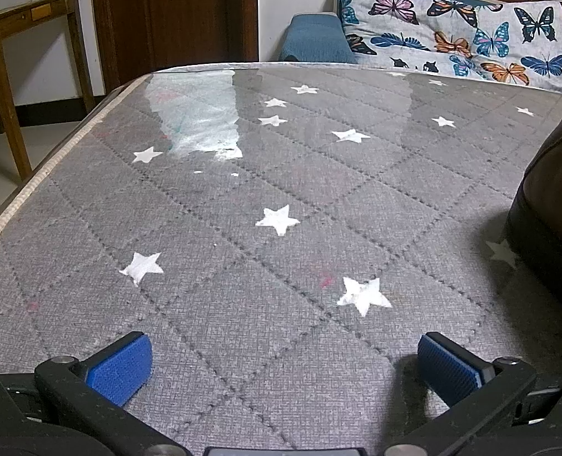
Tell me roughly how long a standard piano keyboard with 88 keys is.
About 1.2 metres
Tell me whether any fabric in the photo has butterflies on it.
Yes, it does.
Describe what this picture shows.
A gripper with blue pads reaches over a grey table covering with white stars, with a dark brown object at the right edge and butterfly-patterned fabric in the background.
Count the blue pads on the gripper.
Two
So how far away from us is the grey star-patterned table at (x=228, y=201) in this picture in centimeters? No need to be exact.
24 cm.
